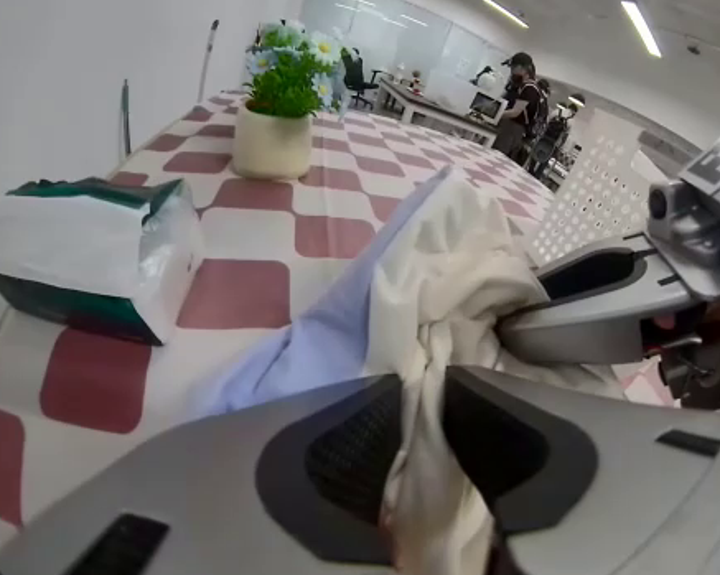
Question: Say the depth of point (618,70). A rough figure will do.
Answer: Depth: 1744 millimetres.

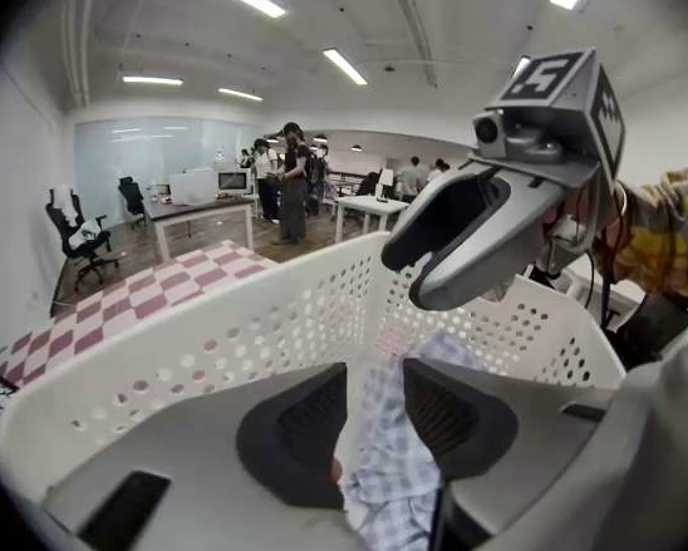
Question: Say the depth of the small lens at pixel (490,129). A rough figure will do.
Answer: Depth: 80 millimetres.

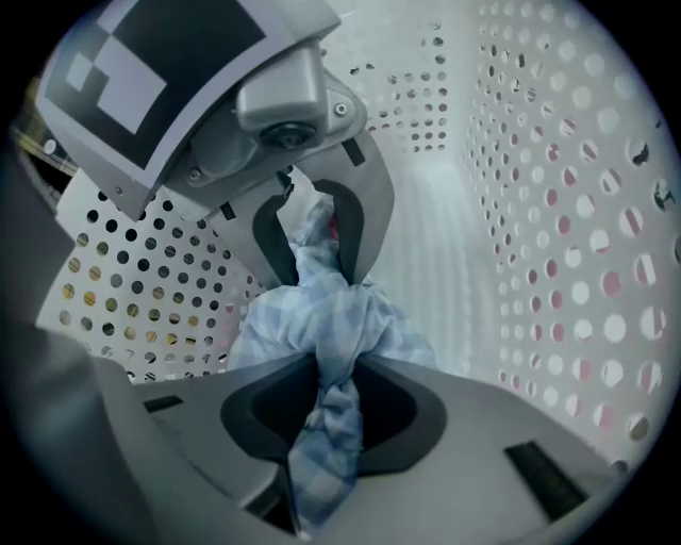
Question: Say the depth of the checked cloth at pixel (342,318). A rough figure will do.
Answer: Depth: 97 millimetres.

